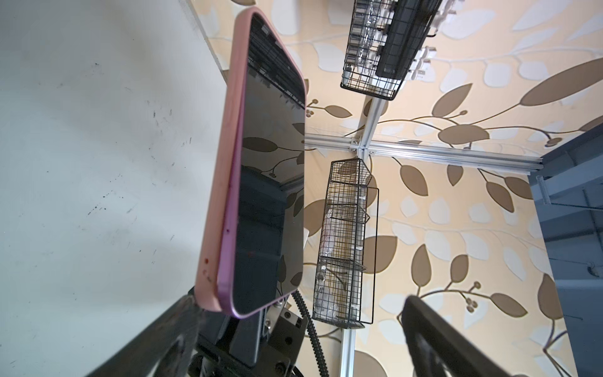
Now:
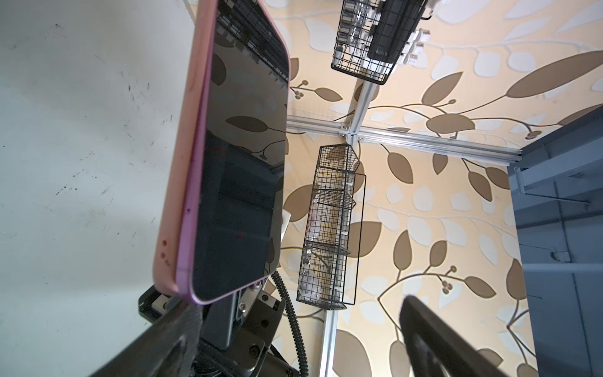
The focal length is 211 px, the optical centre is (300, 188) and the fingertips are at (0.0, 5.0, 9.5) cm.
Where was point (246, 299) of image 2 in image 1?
[271, 315]
